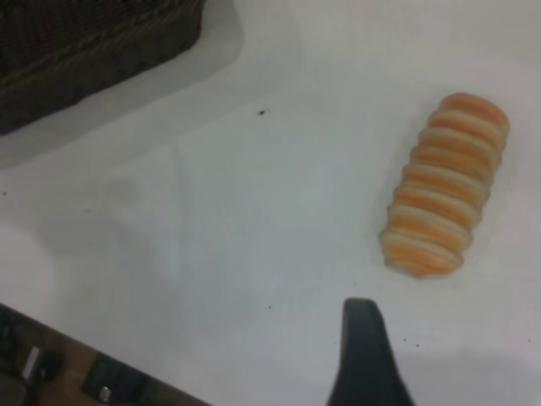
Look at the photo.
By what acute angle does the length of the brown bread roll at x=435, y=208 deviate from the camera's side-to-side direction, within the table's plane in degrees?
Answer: Approximately 66 deg
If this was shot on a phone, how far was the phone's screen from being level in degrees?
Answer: Approximately 21 deg
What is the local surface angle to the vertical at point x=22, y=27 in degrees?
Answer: Approximately 74 deg
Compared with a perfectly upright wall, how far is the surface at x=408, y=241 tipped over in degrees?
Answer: Approximately 69 deg
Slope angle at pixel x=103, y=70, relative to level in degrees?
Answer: Approximately 87 deg
